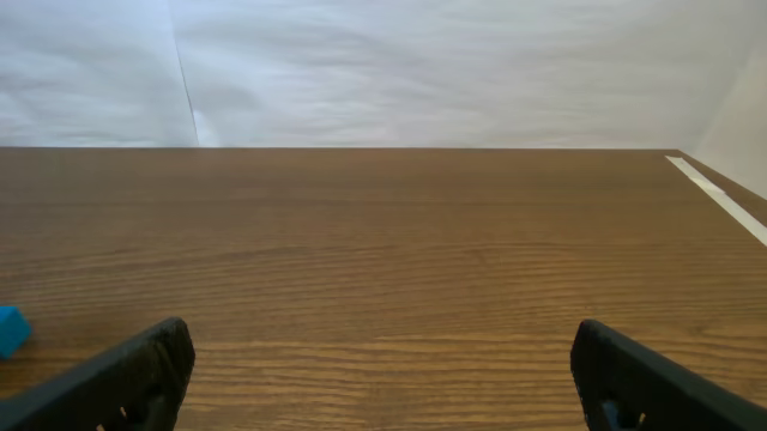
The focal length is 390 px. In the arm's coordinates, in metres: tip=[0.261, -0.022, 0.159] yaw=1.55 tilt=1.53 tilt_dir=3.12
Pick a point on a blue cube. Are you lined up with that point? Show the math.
Blue cube: pixel (22, 329)
Going straight down, the gripper lands: below the image
Error right in the image ≈ -0.276 m
Error up in the image ≈ 0.139 m
Image right, in the arm's axes = (cos(yaw), sin(yaw)) = (cos(1.55), sin(1.55)) = (0.021, 1.000)
Image up, in the arm's axes = (-sin(yaw), cos(yaw)) = (-1.000, 0.021)
Move = error right × image right + error up × image up = -0.276 × (0.021, 1.000) + 0.139 × (-1.000, 0.021) = (-0.145, -0.273) m
Goal = tip + move = (0.261, -0.022) + (-0.145, -0.273) = (0.116, -0.295) m
Length of the move = √((-0.145)² + (-0.273)²) = 0.309 m
Lined up (within 0.02 m)? 0.309 ≥ 0.02, so no
